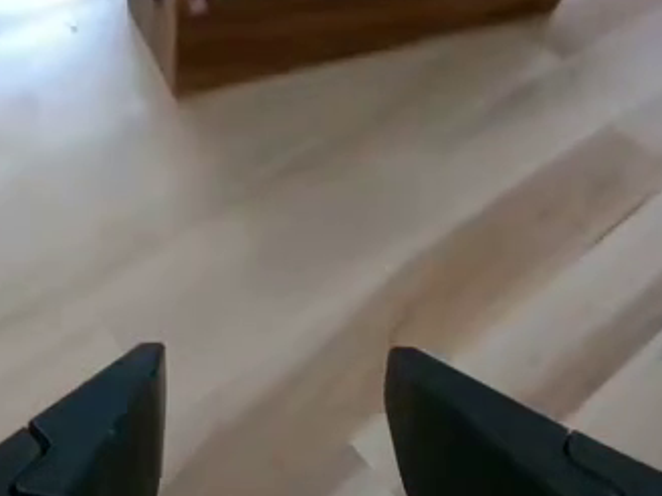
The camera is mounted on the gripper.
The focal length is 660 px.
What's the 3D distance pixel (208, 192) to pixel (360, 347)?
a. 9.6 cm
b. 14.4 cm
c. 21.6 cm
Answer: a
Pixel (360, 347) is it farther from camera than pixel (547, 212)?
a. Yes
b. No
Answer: b
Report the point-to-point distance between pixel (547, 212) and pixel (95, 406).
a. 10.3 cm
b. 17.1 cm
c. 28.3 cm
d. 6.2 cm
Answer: c
